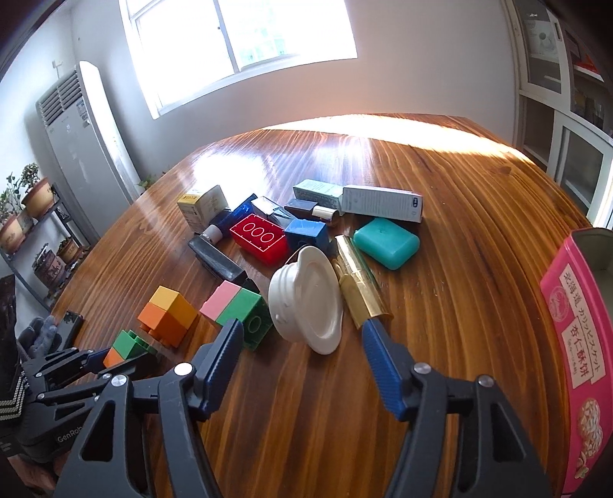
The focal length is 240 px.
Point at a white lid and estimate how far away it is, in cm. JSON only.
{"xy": [305, 303], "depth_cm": 13.1}
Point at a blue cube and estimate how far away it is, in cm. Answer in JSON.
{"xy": [301, 232], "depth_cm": 19.0}
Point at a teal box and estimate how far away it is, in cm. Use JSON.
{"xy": [382, 239], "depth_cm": 18.5}
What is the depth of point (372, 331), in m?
0.101
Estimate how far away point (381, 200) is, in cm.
19.6
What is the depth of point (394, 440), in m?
0.096
